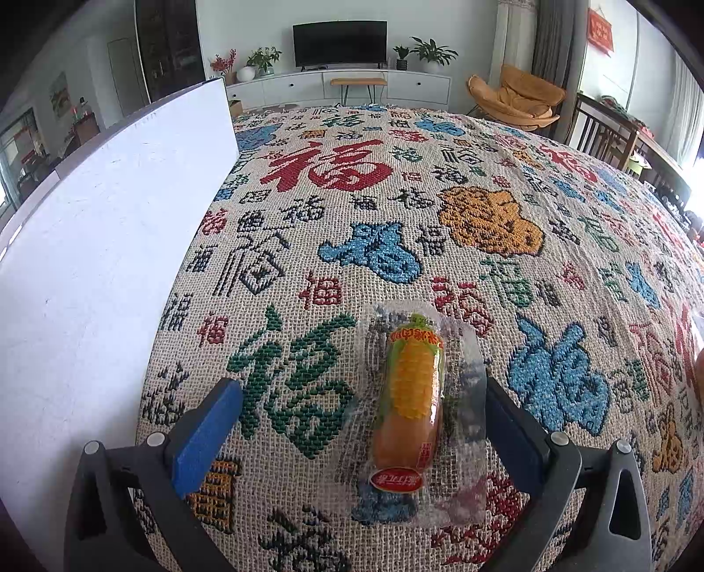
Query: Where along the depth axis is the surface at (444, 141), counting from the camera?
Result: 279 millimetres
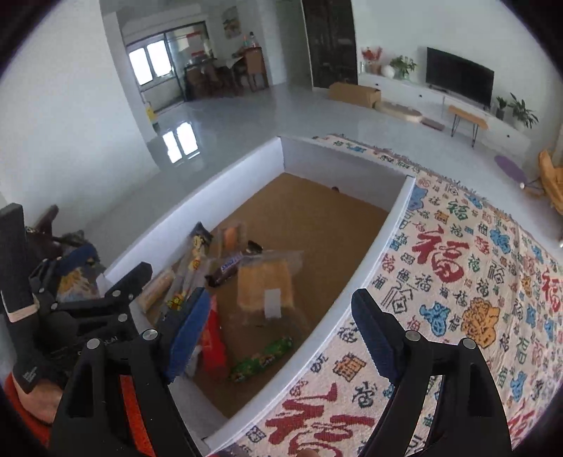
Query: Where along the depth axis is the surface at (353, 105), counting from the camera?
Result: 2278 millimetres
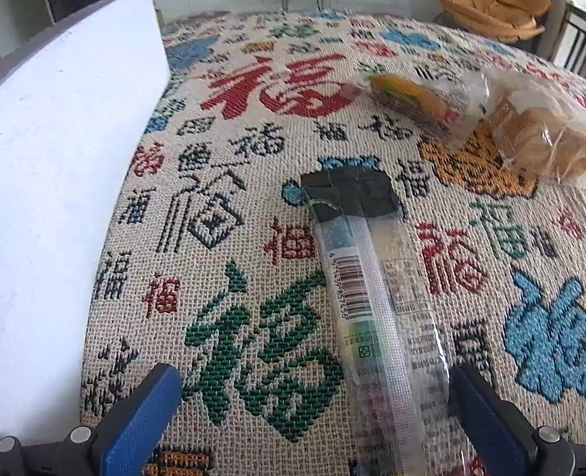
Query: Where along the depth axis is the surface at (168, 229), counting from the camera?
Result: 148 millimetres
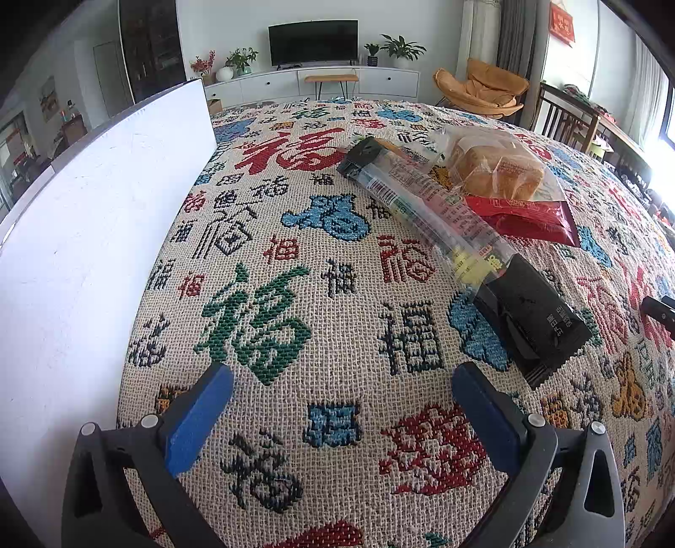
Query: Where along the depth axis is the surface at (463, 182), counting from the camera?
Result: 172 millimetres
